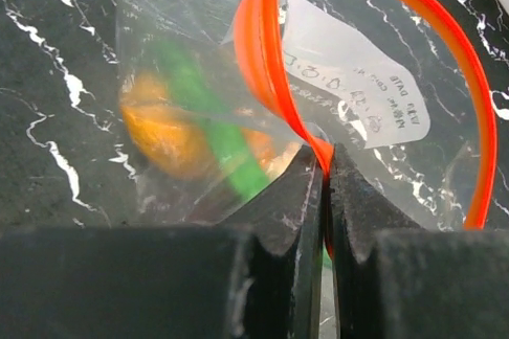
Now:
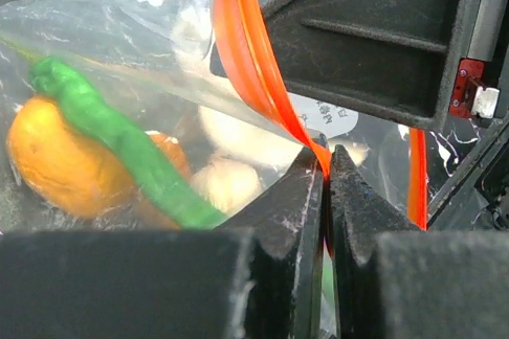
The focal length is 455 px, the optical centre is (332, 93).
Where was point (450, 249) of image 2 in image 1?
on the gripper
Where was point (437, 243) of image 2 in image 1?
on the gripper
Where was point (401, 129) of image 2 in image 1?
out of view
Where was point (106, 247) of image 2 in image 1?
on the gripper
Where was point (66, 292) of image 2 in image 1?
on the gripper
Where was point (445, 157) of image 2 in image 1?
out of view
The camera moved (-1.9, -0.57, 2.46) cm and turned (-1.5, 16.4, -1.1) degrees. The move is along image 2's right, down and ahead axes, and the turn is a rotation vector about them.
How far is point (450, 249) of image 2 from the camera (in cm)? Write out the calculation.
Match in image 1: it moves with the camera, so can't triangulate
Depth ≈ 3.3 cm
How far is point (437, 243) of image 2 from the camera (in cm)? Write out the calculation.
Match in image 1: it moves with the camera, so can't triangulate
Depth ≈ 3.4 cm
